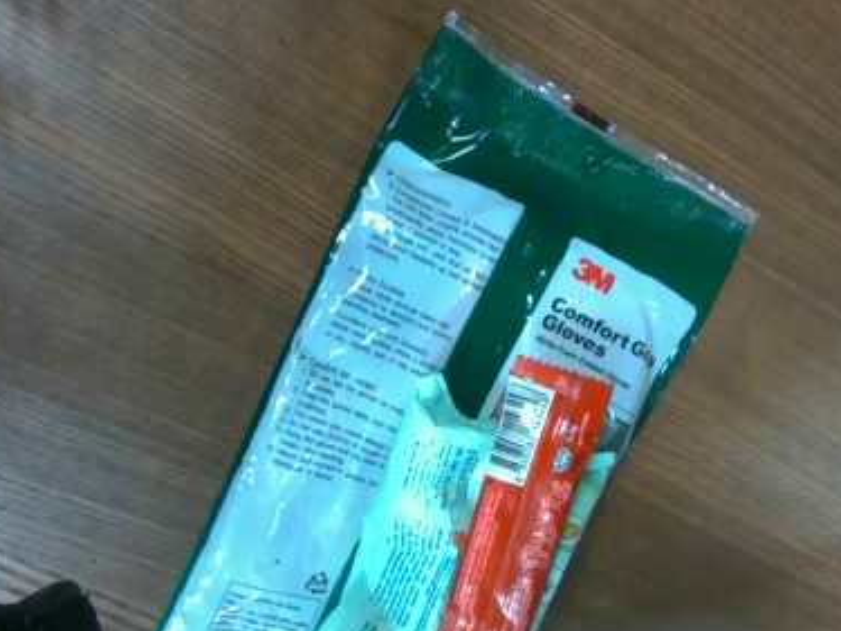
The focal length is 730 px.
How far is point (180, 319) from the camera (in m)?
0.245
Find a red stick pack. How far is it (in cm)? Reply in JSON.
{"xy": [557, 398], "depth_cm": 22.6}
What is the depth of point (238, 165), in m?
0.243
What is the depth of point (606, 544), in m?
0.296
